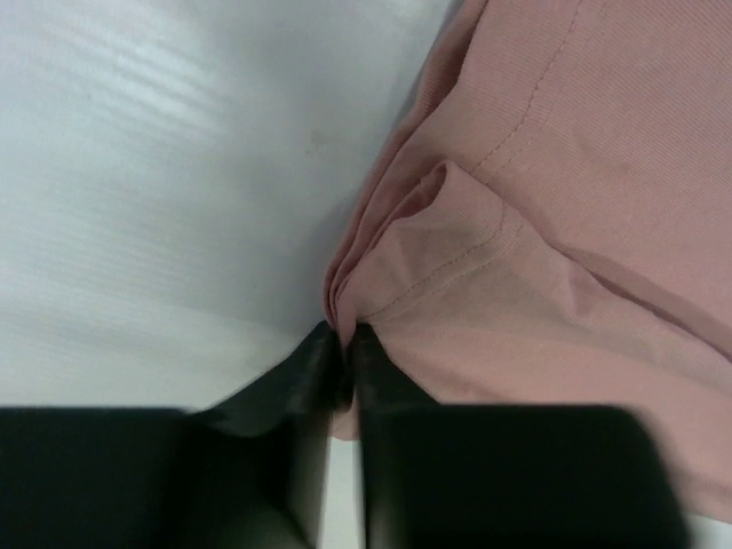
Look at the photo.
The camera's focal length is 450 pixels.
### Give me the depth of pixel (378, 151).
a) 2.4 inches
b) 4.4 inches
b) 4.4 inches

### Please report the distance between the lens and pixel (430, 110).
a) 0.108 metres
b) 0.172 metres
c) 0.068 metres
a) 0.108 metres

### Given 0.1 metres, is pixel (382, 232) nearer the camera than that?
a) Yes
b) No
b) No

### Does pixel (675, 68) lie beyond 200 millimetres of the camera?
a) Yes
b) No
b) No

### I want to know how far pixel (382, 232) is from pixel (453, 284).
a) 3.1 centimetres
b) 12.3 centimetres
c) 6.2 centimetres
a) 3.1 centimetres

